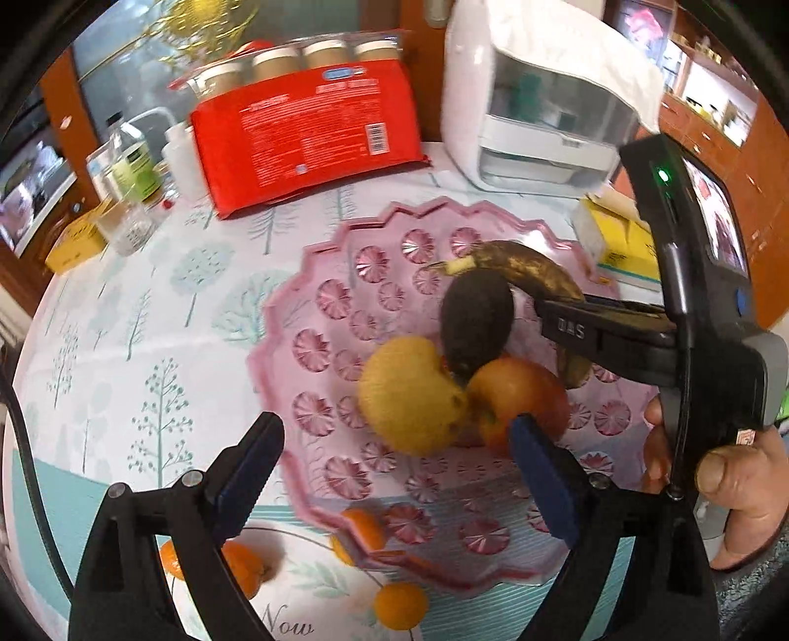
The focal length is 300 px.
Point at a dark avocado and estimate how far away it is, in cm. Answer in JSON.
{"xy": [478, 308], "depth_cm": 20.3}
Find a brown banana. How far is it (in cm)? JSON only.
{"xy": [530, 270], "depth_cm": 21.2}
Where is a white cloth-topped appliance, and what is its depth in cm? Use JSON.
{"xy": [538, 107], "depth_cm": 25.4}
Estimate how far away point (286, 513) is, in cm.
17.6
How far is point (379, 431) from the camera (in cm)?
16.5
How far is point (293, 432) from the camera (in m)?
0.150
